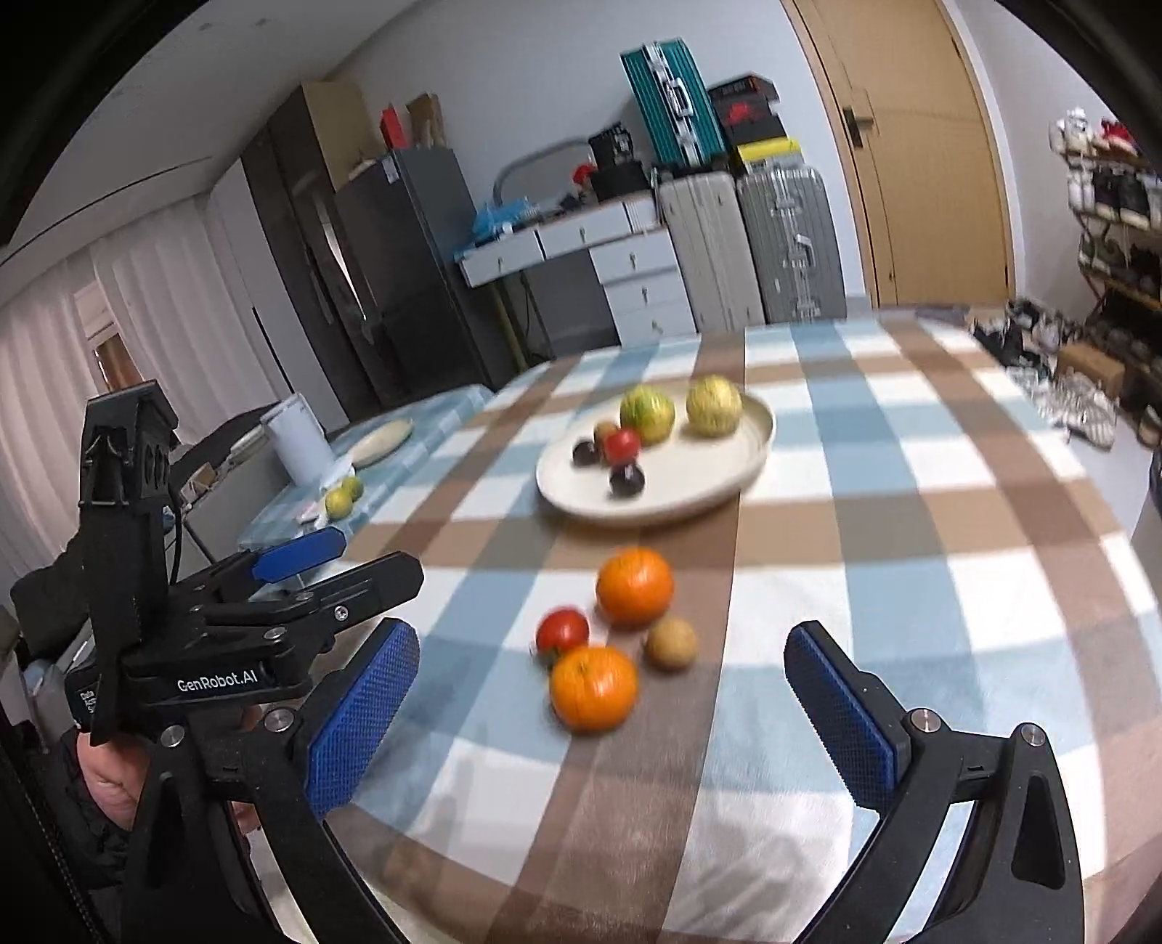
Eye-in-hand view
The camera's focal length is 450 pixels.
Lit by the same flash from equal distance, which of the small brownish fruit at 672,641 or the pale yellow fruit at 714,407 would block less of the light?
the small brownish fruit

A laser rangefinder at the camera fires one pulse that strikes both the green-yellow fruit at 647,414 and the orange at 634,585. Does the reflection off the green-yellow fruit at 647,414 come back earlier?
no

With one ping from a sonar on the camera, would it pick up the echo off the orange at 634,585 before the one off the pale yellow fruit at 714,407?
yes

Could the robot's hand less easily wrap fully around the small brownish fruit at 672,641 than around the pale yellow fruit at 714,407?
no

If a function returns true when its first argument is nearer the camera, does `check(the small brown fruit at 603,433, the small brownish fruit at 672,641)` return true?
no

